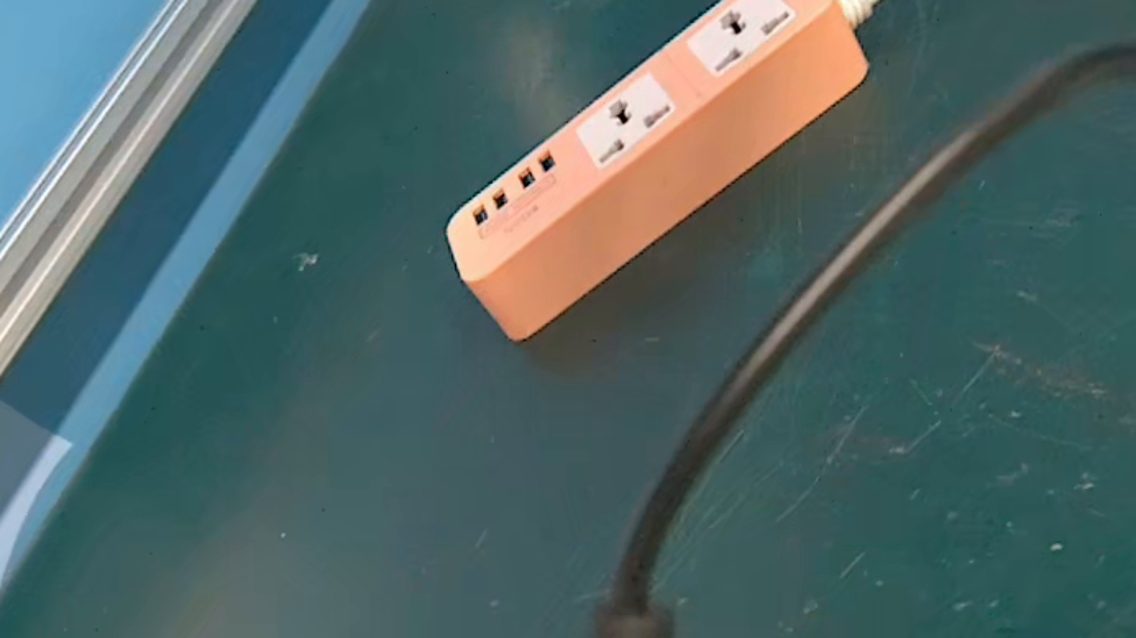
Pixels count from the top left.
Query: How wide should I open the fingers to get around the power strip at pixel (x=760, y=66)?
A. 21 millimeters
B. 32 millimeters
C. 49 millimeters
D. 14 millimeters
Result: C. 49 millimeters
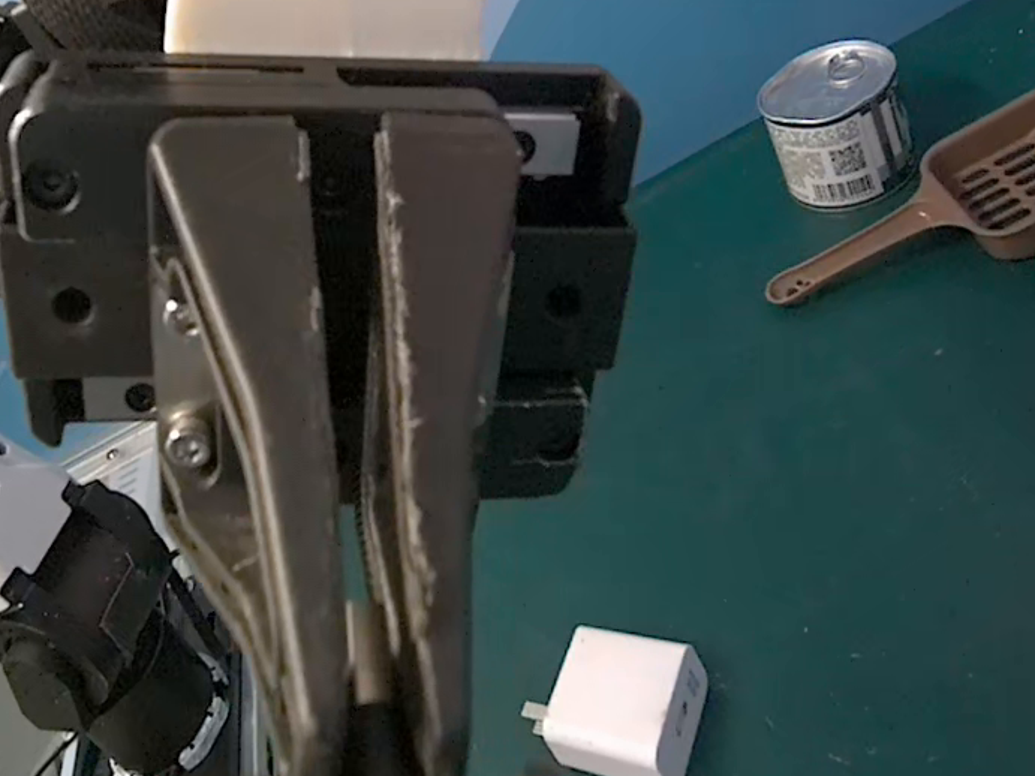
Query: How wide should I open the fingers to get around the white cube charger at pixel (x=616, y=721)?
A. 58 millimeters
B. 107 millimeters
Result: A. 58 millimeters
